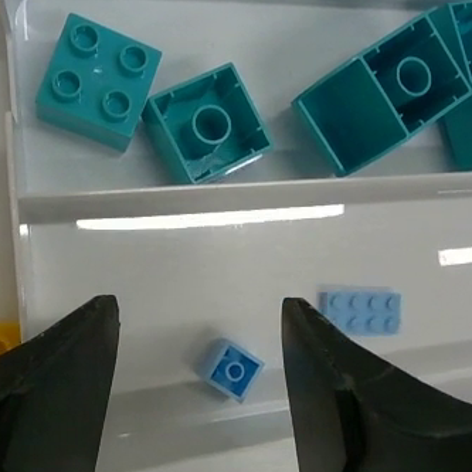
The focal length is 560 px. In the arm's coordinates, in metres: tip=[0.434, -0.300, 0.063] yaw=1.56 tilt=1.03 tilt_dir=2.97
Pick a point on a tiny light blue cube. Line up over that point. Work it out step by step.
Tiny light blue cube: pixel (233, 370)
Where the gripper would land: (176, 311)
Gap right in the picture ≈ 0.018 m
Gap up in the picture ≈ -0.020 m
Picture right, in the arm's axes = (cos(yaw), sin(yaw)) = (cos(1.56), sin(1.56)) = (0.011, 1.000)
Picture up, in the arm's axes = (-sin(yaw), cos(yaw)) = (-1.000, 0.011)
Move = gap right × picture right + gap up × picture up = 0.018 × (0.011, 1.000) + (-0.020) × (-1.000, 0.011) = (0.020, 0.018) m
New position = tip + move = (0.434, -0.300) + (0.020, 0.018) = (0.454, -0.282) m
Distance to move = √(0.020² + 0.018²) = 0.027 m
Already lined up (within 0.02 m)? 0.027 ≥ 0.02, so no
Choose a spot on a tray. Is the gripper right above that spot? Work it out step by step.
Tray: pixel (340, 177)
Where the gripper would land: (176, 311)
Gap right in the picture ≈ 0.053 m
Gap up in the picture ≈ 0.046 m
Picture right, in the arm's axes = (cos(yaw), sin(yaw)) = (cos(1.56), sin(1.56)) = (0.011, 1.000)
Picture up, in the arm's axes = (-sin(yaw), cos(yaw)) = (-1.000, 0.011)
Move = gap right × picture right + gap up × picture up = 0.053 × (0.011, 1.000) + 0.046 × (-1.000, 0.011) = (-0.045, 0.054) m
New position = tip + move = (0.434, -0.300) + (-0.045, 0.054) = (0.389, -0.246) m
Distance to move = √((-0.045)² + 0.054²) = 0.070 m
Lined up (within 0.02 m)? 0.070 ≥ 0.02, so no
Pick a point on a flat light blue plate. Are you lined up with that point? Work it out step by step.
Flat light blue plate: pixel (360, 312)
Where the gripper would land: (176, 311)
Gap right in the picture ≈ 0.071 m
Gap up in the picture ≈ 0.000 m
Picture right, in the arm's axes = (cos(yaw), sin(yaw)) = (cos(1.56), sin(1.56)) = (0.011, 1.000)
Picture up, in the arm's axes = (-sin(yaw), cos(yaw)) = (-1.000, 0.011)
Move = gap right × picture right + gap up × picture up = 0.071 × (0.011, 1.000) + 0.000 × (-1.000, 0.011) = (0.001, 0.071) m
New position = tip + move = (0.434, -0.300) + (0.001, 0.071) = (0.435, -0.229) m
Distance to move = √(0.001² + 0.071²) = 0.071 m
Lined up (within 0.02 m)? 0.071 ≥ 0.02, so no
